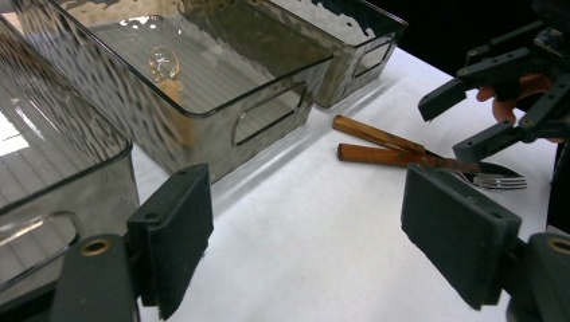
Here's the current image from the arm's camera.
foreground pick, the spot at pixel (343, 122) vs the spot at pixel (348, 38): the spot at pixel (343, 122)
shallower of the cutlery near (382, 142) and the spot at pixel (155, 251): the spot at pixel (155, 251)
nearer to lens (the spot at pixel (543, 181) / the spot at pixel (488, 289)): the spot at pixel (488, 289)
